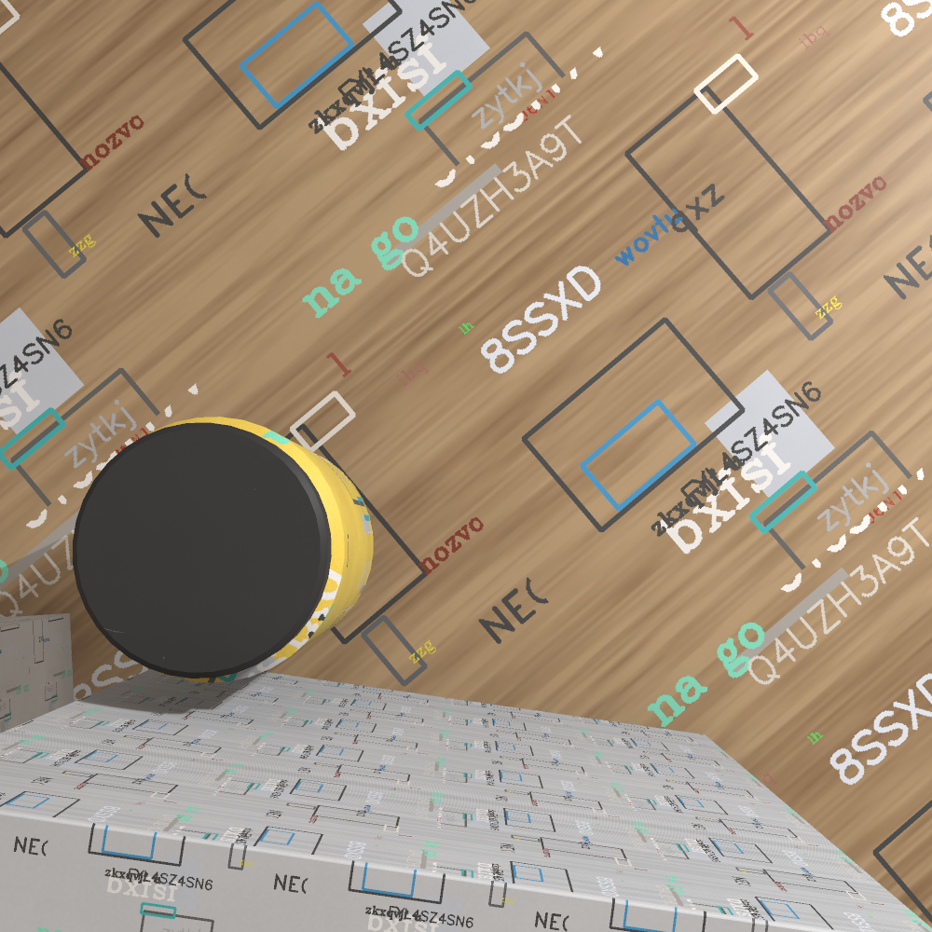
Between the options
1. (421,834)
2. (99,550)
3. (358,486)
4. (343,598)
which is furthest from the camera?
(358,486)

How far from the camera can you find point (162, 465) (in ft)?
1.283

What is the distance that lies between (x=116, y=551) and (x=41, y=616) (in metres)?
0.153

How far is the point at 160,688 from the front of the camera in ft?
1.481

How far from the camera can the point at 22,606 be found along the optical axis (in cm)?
53.8

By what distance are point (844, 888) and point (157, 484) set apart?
0.226 meters

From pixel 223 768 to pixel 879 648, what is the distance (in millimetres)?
314

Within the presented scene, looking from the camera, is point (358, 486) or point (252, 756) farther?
point (358, 486)

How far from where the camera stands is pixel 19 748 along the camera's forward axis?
1.053 ft

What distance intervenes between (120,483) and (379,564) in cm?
16.7

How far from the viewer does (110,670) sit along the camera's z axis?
1.761 ft

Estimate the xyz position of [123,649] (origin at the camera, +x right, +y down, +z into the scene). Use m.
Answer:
(-0.105, 0.056, 0.389)

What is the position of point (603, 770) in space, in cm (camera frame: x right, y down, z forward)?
(4.4, 9.8, 41.1)

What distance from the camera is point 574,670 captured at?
1.759ft

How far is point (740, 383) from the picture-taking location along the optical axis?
54.3cm

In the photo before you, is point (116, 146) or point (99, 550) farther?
point (116, 146)

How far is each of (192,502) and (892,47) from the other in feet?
1.204

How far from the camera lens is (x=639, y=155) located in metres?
0.548

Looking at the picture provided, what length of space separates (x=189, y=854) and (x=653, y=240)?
363 millimetres

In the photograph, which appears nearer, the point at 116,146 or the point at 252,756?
the point at 252,756

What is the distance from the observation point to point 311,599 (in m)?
0.389

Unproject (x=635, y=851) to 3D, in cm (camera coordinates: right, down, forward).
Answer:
(4.0, 9.2, 30.4)

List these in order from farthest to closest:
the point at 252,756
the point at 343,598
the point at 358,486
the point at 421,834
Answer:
the point at 358,486, the point at 343,598, the point at 252,756, the point at 421,834
